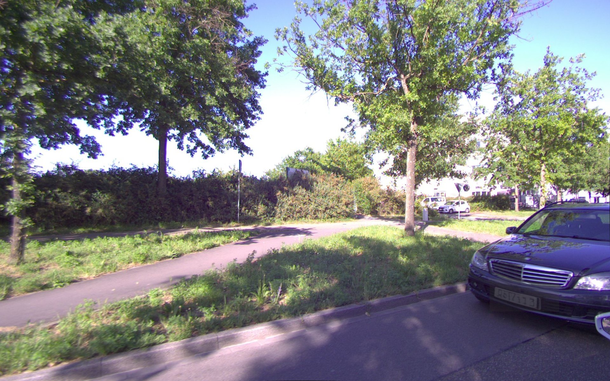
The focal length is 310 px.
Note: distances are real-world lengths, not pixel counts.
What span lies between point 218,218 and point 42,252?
8.44 metres

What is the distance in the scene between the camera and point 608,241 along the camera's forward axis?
4079 mm

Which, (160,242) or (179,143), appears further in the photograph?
(179,143)

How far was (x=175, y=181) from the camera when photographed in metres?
15.5

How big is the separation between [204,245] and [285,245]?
2.18 meters

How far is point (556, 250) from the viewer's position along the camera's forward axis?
4.05 metres

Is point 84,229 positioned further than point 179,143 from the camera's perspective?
No

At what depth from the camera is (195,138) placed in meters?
17.6

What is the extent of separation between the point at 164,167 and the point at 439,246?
1229 centimetres

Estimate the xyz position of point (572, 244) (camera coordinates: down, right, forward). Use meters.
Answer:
(0.64, 3.43, 4.04)

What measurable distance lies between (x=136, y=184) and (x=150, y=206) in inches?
49.3

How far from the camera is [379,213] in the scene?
22169 mm

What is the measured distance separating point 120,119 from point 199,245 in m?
9.52

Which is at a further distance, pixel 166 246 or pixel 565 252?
pixel 166 246

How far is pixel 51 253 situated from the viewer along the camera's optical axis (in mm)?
6236

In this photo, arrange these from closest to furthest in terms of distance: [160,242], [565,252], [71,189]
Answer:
[565,252] → [160,242] → [71,189]

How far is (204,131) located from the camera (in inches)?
468

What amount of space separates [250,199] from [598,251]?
13631 millimetres

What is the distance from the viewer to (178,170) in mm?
15836

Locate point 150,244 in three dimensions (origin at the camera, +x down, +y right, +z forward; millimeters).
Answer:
(1214, -3853, 7674)

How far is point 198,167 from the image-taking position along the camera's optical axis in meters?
16.2

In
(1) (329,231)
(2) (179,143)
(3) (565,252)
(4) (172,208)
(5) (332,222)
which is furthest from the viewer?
(2) (179,143)

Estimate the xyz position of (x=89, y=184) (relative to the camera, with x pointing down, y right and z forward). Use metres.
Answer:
(-0.33, -9.02, 12.96)
